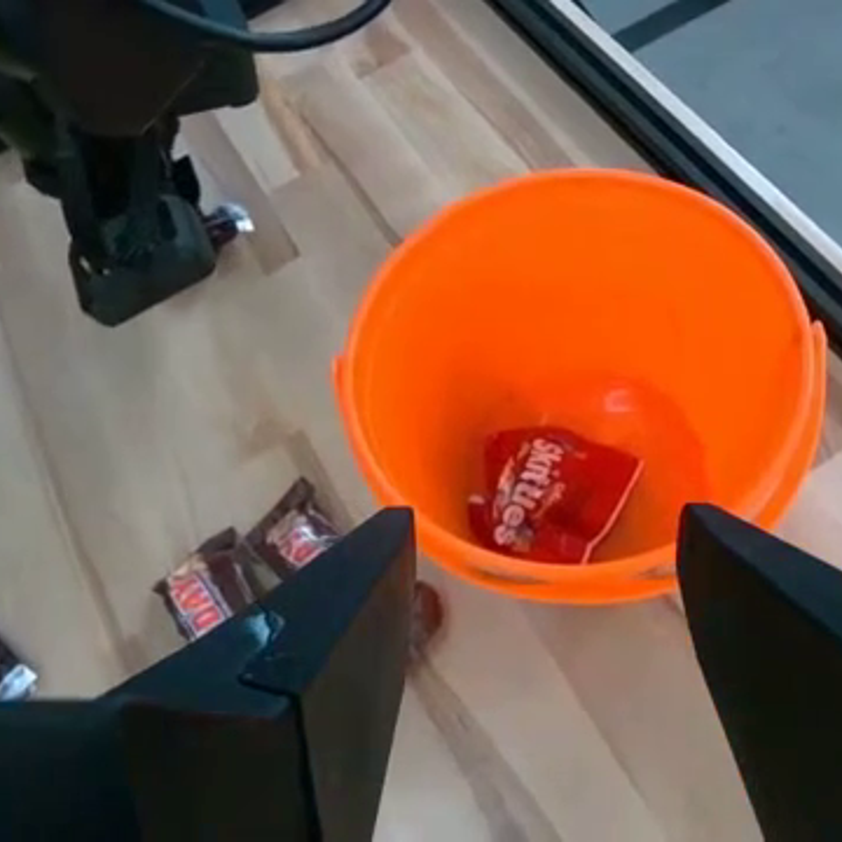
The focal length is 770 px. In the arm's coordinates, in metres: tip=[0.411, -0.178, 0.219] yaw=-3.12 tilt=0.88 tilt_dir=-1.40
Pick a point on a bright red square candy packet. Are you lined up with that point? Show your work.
Bright red square candy packet: at (557, 478)
Spot straight below the gripper: (619, 731)
Error right in the image ≈ -0.018 m
Error up in the image ≈ 0.096 m
Image right, in the arm's axes = (cos(yaw), sin(yaw)) = (cos(-3.12), sin(-3.12)) = (-1.000, -0.022)
Image up, in the arm's axes = (-sin(yaw), cos(yaw)) = (0.022, -1.000)
Move = error right × image right + error up × image up = -0.018 × (-1.000, -0.022) + 0.096 × (0.022, -1.000) = (0.020, -0.096) m
New position = tip + move = (0.411, -0.178) + (0.020, -0.096) = (0.431, -0.274) m
Distance to move = √(0.020² + (-0.096)²) = 0.098 m
Lined up (within 0.02 m)? 0.098 ≥ 0.02, so no
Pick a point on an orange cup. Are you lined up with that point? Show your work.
Orange cup: at (583, 305)
Spot straight below the gripper: (619, 731)
Error right in the image ≈ -0.001 m
Error up in the image ≈ 0.157 m
Image right, in the arm's axes = (cos(yaw), sin(yaw)) = (cos(-3.12), sin(-3.12)) = (-1.000, -0.022)
Image up, in the arm's axes = (-sin(yaw), cos(yaw)) = (0.022, -1.000)
Move = error right × image right + error up × image up = -0.001 × (-1.000, -0.022) + 0.157 × (0.022, -1.000) = (0.004, -0.157) m
New position = tip + move = (0.411, -0.178) + (0.004, -0.157) = (0.415, -0.335) m
Distance to move = √(0.004² + (-0.157)²) = 0.157 m
Lined up (within 0.02 m)? 0.157 ≥ 0.02, so no
